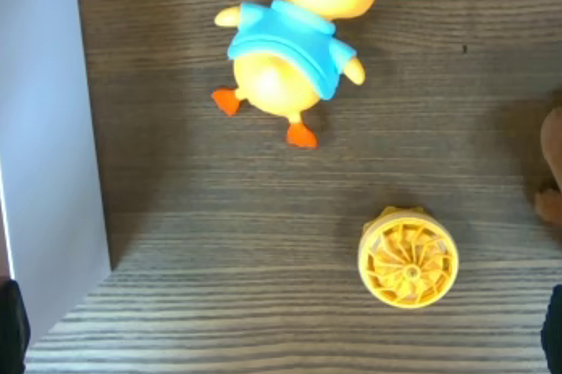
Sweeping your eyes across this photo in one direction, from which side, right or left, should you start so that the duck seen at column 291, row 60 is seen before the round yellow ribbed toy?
left
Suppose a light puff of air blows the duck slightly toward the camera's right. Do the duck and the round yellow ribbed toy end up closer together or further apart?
closer together
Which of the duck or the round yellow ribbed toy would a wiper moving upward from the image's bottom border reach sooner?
the round yellow ribbed toy
